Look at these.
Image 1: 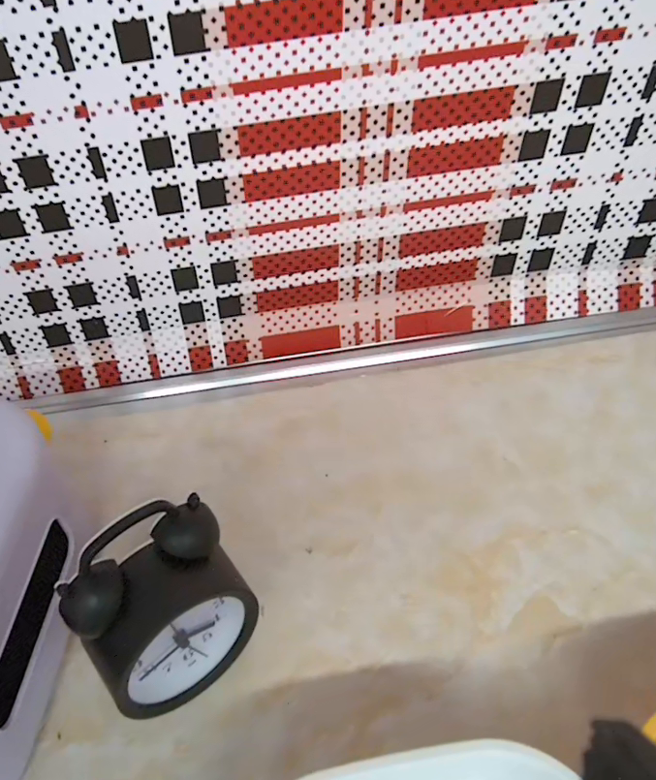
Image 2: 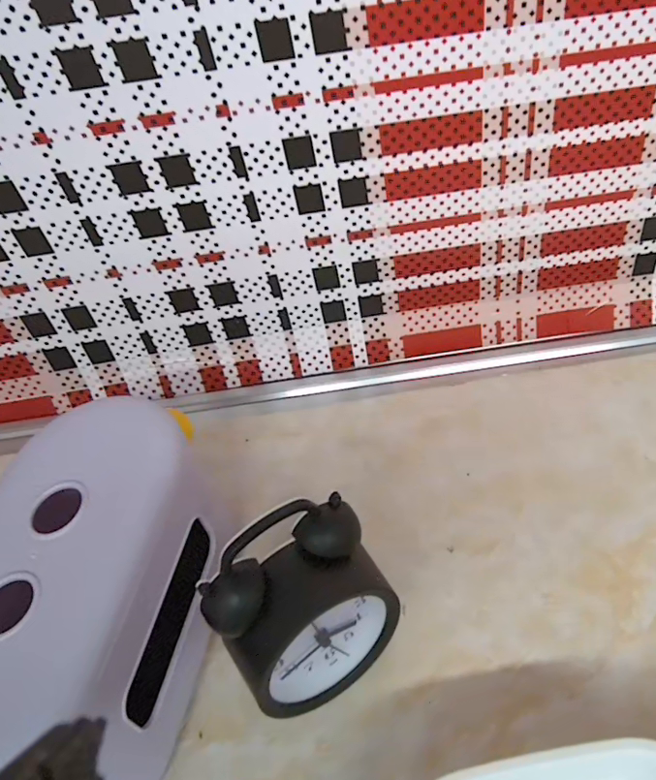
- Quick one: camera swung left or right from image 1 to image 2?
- Left.
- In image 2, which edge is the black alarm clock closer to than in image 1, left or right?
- Right.
